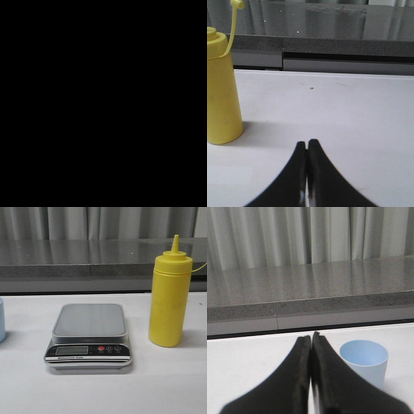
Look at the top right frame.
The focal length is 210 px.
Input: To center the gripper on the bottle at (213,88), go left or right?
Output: left
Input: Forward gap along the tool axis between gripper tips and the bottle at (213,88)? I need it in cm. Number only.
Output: 17.2
